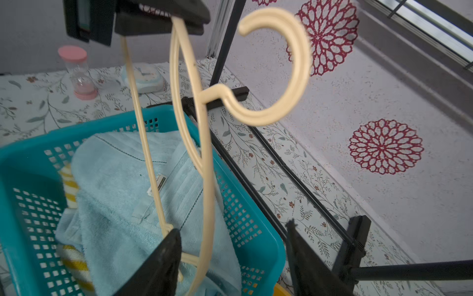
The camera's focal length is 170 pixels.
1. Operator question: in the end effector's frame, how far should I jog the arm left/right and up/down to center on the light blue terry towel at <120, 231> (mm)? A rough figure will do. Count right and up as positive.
[-161, -117]
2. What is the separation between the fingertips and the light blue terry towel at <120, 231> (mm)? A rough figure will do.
219
